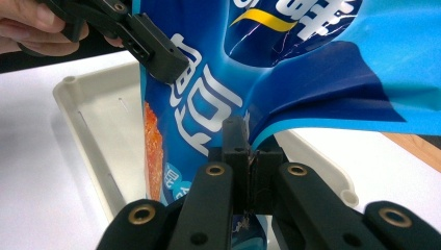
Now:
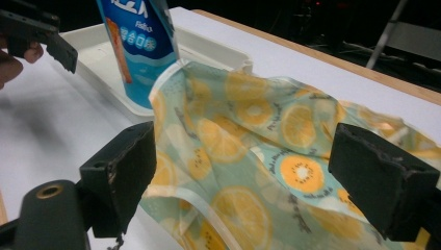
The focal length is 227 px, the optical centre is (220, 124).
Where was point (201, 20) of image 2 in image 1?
hidden
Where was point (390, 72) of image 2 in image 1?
out of view
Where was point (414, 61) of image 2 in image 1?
out of view
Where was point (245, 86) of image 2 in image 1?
out of view
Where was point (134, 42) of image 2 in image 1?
hidden
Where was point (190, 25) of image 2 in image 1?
hidden
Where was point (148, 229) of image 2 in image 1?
out of view
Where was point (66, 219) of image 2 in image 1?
on the gripper
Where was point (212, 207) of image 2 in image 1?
out of view
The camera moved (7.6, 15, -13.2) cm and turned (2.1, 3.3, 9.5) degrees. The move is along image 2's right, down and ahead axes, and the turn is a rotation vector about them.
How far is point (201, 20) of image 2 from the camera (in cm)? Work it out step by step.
Same point in image 1: hidden, so can't triangulate
Estimated depth: about 59.6 cm
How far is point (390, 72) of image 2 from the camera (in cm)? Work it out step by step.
Same point in image 1: out of view, so can't triangulate
Estimated depth: about 167.2 cm
